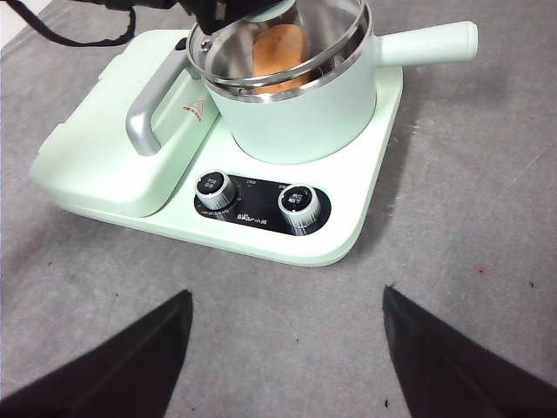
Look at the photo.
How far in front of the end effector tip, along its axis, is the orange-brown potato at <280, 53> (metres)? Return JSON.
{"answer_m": 0.267}
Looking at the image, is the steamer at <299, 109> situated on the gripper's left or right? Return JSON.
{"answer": "right"}
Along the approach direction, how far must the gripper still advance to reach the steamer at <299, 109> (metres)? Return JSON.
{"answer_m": 0.220}
